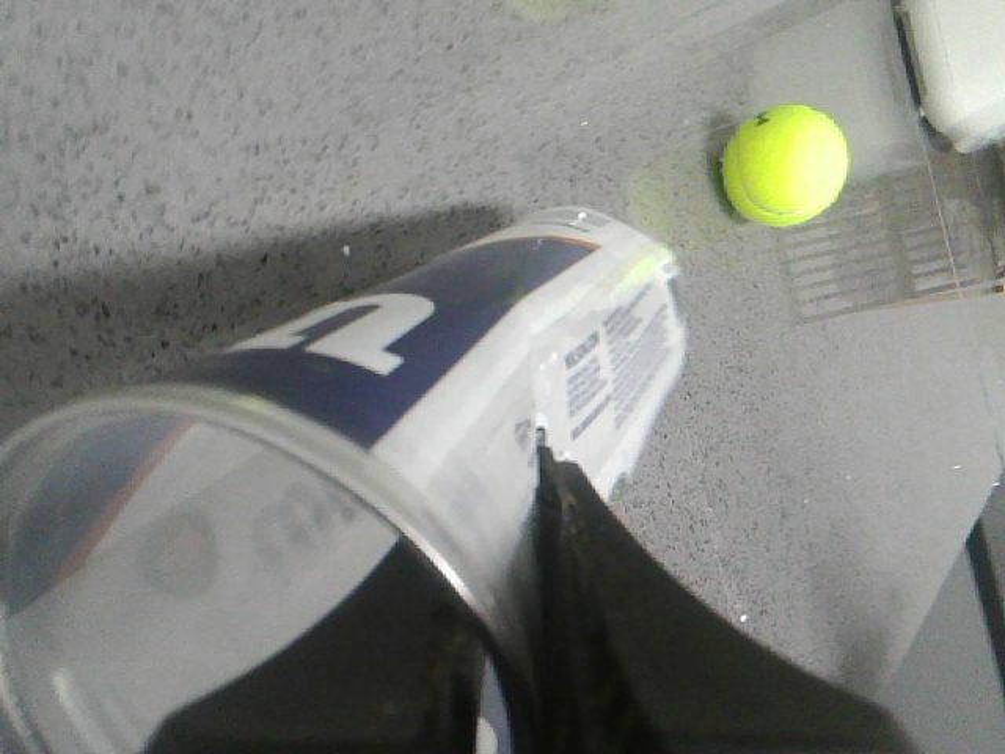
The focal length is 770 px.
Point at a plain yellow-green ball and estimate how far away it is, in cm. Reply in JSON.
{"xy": [787, 161], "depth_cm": 40.5}
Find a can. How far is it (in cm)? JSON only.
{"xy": [193, 514], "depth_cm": 14.0}
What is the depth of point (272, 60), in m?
0.224
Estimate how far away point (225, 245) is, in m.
0.204
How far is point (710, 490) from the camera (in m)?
0.361
